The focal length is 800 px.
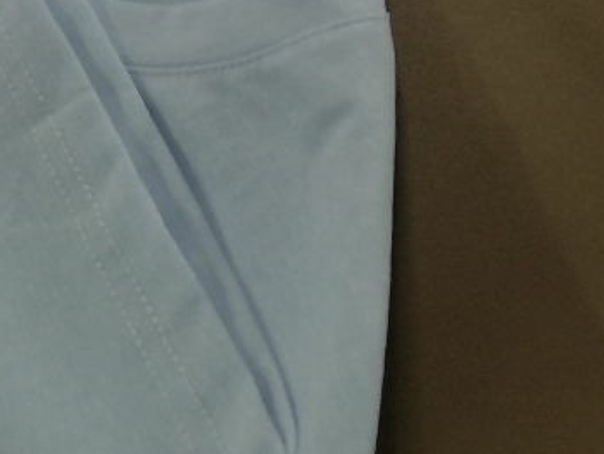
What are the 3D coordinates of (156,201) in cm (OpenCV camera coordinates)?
(-3.7, -0.7, 19.8)

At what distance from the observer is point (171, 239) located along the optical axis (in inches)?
7.78

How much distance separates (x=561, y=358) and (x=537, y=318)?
1.0 centimetres

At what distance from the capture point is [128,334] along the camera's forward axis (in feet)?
0.65

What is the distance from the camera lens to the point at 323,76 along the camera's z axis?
195 mm

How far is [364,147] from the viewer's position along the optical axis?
0.636ft

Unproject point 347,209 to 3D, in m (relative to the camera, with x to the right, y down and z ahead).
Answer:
(0.011, -0.004, 0.193)

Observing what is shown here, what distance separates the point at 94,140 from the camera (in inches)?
7.88

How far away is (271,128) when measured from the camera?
0.652 feet

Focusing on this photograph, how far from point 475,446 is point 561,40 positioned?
95 millimetres

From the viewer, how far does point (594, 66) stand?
0.626 ft

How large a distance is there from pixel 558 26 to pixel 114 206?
11.3cm

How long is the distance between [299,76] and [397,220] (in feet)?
0.14

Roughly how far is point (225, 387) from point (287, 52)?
8.2 cm

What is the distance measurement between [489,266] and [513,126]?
3.3 cm

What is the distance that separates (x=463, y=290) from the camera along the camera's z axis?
0.631 feet

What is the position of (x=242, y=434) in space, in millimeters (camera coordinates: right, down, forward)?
(-14, 48, 184)

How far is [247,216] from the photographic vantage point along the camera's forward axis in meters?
0.20
